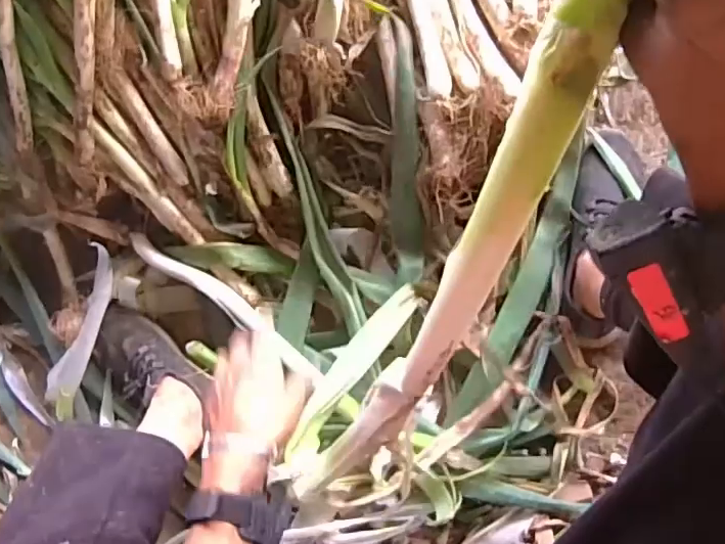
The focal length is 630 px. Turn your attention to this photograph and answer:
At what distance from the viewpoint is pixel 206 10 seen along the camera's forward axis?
620 mm

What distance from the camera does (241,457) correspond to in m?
0.42

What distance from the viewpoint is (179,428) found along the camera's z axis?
0.67 meters

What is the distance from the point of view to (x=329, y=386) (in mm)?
633

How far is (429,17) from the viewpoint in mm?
631

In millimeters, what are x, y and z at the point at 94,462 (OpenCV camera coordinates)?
(-263, 191, 563)

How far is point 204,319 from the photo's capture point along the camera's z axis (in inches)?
30.80

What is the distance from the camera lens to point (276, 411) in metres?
0.45

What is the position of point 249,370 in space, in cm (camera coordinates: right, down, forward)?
(-8.9, 7.8, 48.8)

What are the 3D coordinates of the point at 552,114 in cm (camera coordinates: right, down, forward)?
(7.3, -6.0, 22.8)

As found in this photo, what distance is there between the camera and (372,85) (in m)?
0.69

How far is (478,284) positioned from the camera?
0.31 meters
